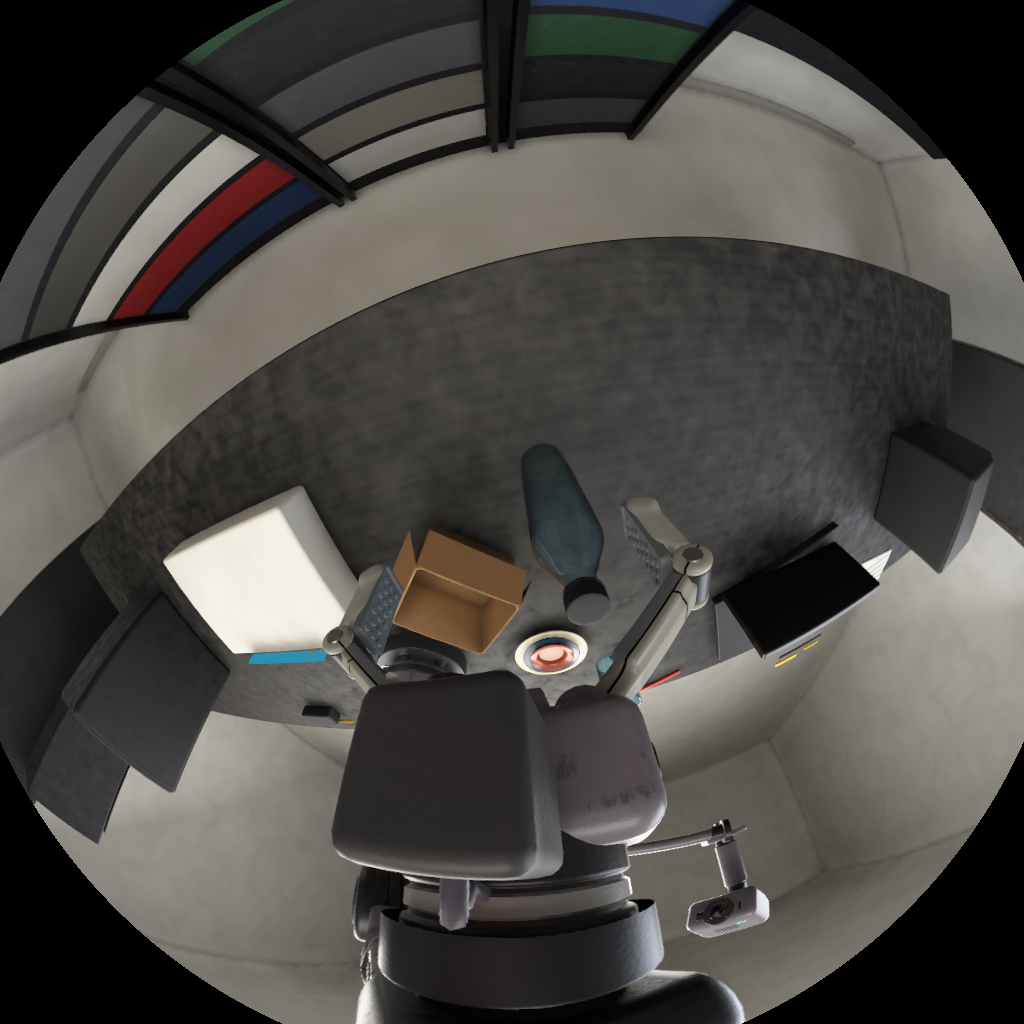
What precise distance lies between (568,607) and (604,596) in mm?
27

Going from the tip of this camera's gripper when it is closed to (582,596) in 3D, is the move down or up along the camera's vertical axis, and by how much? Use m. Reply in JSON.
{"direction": "down", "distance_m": 0.045}

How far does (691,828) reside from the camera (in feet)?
10.478

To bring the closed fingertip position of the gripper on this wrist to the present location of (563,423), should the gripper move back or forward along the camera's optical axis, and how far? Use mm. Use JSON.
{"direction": "forward", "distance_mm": 342}

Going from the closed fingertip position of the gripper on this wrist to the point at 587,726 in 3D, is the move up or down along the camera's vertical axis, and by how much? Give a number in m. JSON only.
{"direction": "down", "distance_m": 0.020}

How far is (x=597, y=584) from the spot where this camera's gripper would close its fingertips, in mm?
133

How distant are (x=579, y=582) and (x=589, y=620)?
0.031 m

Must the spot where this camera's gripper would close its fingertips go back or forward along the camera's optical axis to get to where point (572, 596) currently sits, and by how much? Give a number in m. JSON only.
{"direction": "forward", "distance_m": 0.106}

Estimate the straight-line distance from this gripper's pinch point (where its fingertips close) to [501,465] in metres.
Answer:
0.379

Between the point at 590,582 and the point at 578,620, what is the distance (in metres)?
0.031

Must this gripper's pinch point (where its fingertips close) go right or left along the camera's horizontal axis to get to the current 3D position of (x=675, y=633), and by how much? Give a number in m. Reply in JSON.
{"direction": "right", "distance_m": 0.044}

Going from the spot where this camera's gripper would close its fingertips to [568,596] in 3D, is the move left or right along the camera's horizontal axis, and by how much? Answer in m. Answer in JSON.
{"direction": "right", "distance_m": 0.044}

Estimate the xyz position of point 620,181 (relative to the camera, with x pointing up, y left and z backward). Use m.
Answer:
(1.295, -0.425, -0.822)

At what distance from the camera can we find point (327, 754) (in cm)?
306.9

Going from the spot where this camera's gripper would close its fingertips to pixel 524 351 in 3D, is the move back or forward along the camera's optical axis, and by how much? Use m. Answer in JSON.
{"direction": "forward", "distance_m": 0.292}

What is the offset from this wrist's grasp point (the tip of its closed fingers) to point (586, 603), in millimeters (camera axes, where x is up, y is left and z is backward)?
(-51, -56, -104)

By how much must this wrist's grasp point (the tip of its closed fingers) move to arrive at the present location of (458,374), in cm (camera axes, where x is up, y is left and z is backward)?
(20.2, 7.0, -30.3)

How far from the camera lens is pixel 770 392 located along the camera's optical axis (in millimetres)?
442

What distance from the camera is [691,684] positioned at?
236.4 cm

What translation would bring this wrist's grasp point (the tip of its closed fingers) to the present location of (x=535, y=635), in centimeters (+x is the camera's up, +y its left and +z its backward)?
(-23.5, -5.0, -52.2)
